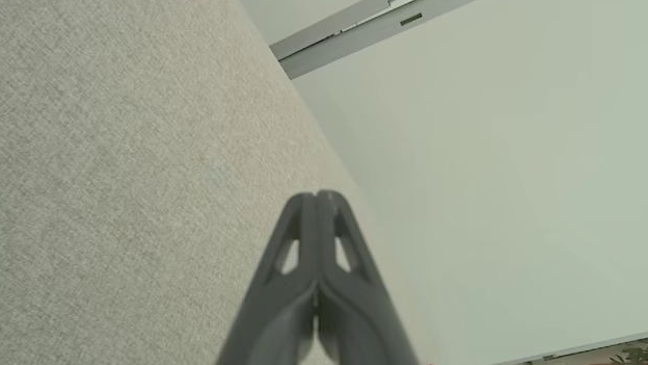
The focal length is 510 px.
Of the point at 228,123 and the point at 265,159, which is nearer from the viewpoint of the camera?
the point at 228,123

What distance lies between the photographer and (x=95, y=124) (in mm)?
231

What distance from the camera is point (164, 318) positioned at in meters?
0.24

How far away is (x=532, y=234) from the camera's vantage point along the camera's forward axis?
1090 mm

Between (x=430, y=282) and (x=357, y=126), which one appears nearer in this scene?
(x=357, y=126)

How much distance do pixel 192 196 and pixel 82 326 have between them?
10.1 centimetres

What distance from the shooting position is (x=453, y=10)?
0.78 meters

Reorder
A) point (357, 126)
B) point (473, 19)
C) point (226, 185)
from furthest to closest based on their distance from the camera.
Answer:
point (357, 126)
point (473, 19)
point (226, 185)

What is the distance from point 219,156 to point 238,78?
0.09m

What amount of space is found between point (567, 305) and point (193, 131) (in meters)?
1.19

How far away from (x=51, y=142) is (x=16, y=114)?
0.059 feet

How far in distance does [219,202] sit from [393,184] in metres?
0.73

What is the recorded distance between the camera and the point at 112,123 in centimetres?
24.3

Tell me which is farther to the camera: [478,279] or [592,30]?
[478,279]

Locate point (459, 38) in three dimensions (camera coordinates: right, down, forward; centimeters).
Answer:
(21.4, -22.8, 81.2)

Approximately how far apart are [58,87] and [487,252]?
3.435 ft

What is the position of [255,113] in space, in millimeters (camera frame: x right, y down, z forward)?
(-53, -54, 392)

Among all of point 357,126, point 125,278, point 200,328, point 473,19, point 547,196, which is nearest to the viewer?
point 125,278

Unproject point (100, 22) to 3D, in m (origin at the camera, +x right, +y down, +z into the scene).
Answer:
(-0.116, -0.083, 0.255)

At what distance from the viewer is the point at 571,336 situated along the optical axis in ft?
4.33

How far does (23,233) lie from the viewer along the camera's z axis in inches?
7.31

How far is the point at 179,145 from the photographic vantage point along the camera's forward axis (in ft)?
0.94

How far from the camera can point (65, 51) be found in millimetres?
227
